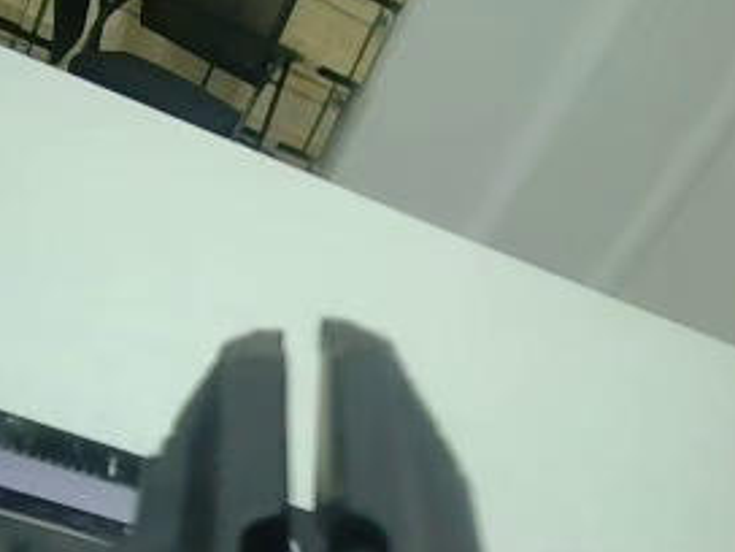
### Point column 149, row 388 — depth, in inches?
Maybe 10.9 in.

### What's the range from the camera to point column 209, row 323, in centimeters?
Close to 34.7 cm.

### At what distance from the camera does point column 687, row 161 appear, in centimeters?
Somewhere near 310.0 cm.

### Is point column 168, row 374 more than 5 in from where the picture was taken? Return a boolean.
True

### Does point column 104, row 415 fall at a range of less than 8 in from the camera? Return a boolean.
False

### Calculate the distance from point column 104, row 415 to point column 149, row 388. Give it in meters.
It comes to 0.030 m.

